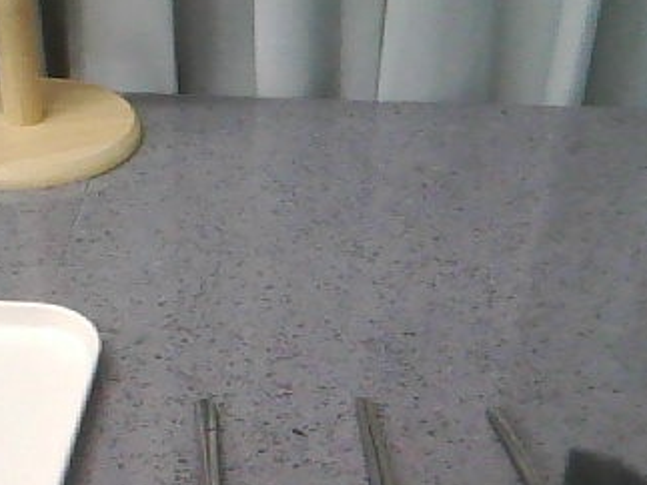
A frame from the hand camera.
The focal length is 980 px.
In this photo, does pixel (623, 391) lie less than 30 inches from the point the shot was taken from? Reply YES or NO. YES
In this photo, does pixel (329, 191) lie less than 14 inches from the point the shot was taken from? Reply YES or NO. NO
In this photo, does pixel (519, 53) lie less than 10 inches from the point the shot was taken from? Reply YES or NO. NO
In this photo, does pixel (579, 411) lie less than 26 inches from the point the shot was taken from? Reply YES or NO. YES
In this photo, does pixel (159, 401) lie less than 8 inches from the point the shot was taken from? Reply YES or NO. NO
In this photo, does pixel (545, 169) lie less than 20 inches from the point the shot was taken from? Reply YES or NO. NO
